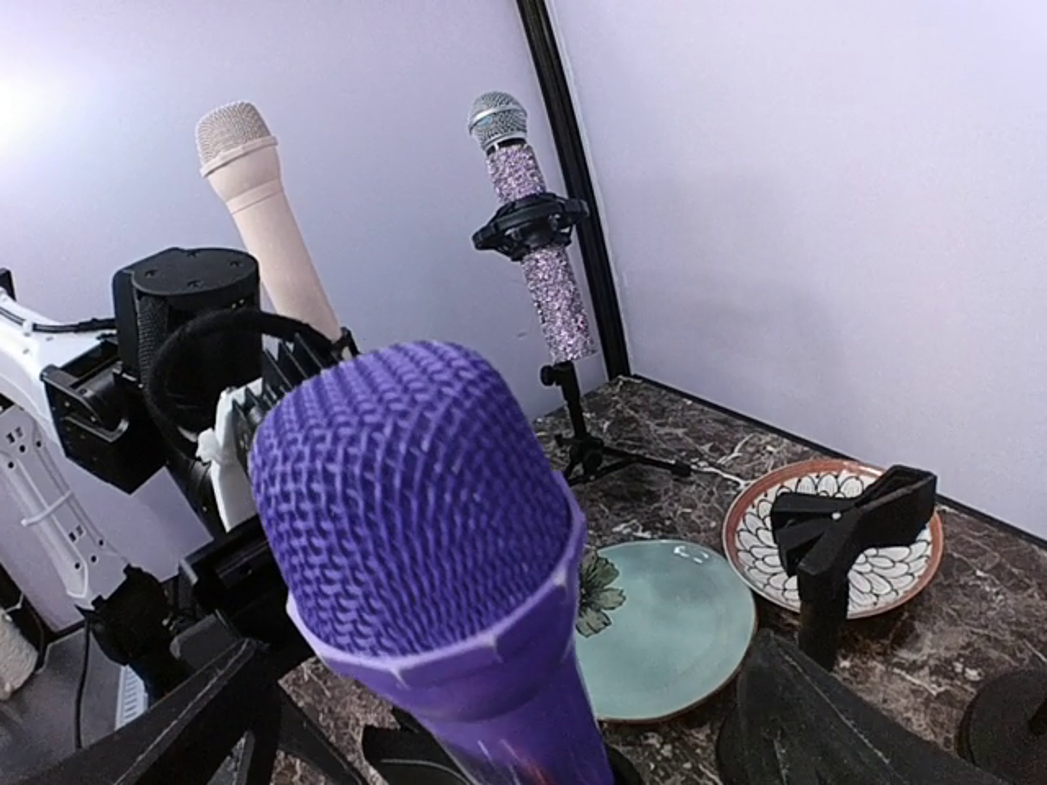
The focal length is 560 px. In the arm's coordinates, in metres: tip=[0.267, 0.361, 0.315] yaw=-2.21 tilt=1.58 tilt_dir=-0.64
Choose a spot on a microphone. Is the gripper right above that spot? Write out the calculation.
Microphone: pixel (422, 524)
Spot straight below the gripper: (510, 678)
Offset right in the image ≈ 0.000 m
Offset up in the image ≈ -0.010 m, after correcting for the viewing angle (in raw pixels, the point is above the landing spot)
Image right, in the arm's axes = (cos(yaw), sin(yaw)) = (cos(-2.21), sin(-2.21)) = (-0.597, -0.803)
Image up, in the arm's axes = (-sin(yaw), cos(yaw)) = (0.803, -0.597)
Move = offset right × image right + offset up × image up = 0.000 × (-0.597, -0.803) + (-0.010) × (0.803, -0.597) = (-0.008, 0.006) m
Goal = tip + move = (0.267, 0.361) + (-0.008, 0.006) = (0.259, 0.367) m
Length of the move = √((-0.008)² + 0.006²) = 0.010 m
Lined up (within 0.02 m)? 0.010 < 0.02, so yes
